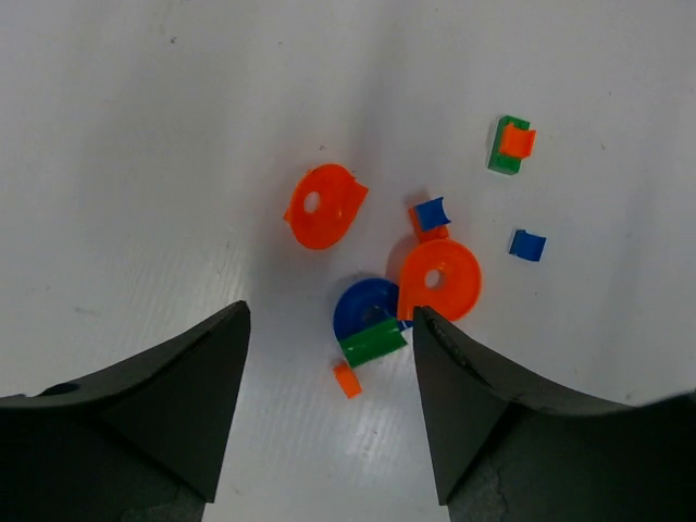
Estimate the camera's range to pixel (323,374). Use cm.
25.0 centimetres
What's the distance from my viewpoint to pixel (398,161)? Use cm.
25.2 centimetres
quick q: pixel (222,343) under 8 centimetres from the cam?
nope
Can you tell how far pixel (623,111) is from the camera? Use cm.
26.9 centimetres
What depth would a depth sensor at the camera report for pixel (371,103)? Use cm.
25.0 centimetres
